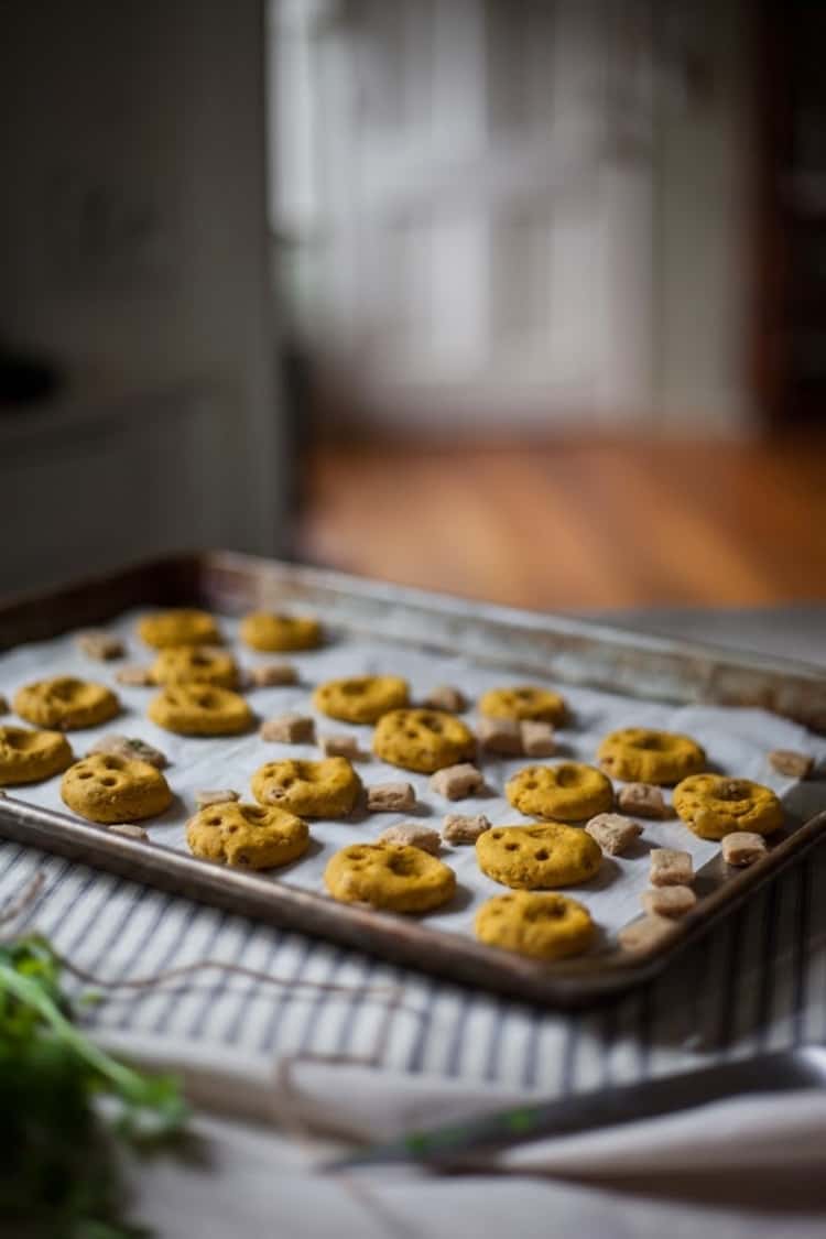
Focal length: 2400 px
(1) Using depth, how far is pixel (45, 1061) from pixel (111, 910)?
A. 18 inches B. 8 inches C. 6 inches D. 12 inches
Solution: C
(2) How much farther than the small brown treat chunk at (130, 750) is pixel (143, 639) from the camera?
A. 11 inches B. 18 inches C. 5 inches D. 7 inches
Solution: D
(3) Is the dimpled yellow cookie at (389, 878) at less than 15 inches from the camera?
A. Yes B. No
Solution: B
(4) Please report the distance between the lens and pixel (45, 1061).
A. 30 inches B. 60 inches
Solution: A
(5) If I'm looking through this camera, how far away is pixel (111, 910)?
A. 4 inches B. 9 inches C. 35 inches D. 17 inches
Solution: C
